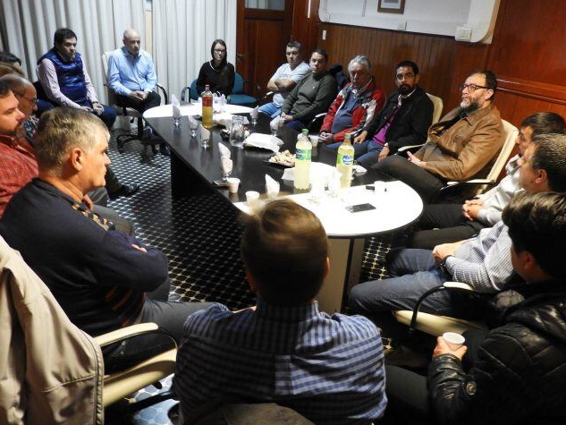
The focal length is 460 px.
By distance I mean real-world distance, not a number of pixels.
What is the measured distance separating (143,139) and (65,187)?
3.66 metres

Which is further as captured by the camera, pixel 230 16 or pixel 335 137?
pixel 230 16

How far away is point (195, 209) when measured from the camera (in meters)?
3.63

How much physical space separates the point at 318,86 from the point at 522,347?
3919 millimetres

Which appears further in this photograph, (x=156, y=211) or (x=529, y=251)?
(x=156, y=211)

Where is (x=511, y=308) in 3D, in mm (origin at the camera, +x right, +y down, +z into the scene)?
(608, 255, 1226)

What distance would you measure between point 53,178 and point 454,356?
4.45 ft

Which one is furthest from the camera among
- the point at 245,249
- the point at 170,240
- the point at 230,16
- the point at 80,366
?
the point at 230,16

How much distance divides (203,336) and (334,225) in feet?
3.73

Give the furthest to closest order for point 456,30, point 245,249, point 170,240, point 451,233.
point 456,30 > point 170,240 > point 451,233 > point 245,249

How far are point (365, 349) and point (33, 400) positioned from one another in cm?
90

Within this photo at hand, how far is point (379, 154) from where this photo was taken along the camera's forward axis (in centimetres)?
372

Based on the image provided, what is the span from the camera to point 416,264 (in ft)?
7.16

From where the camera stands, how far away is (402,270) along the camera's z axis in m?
2.24

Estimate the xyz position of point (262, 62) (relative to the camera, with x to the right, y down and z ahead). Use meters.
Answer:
(-0.30, -2.17, 6.66)

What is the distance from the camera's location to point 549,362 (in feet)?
3.42

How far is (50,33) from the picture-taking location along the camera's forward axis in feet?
17.1

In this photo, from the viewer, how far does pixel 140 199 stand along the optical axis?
12.3 ft

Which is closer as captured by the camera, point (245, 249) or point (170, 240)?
point (245, 249)

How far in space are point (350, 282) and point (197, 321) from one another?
1495 millimetres

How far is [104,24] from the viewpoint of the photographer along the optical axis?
17.7 feet

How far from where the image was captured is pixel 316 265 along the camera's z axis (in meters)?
0.91

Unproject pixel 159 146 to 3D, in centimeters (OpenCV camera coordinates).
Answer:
(-134, -72, 499)
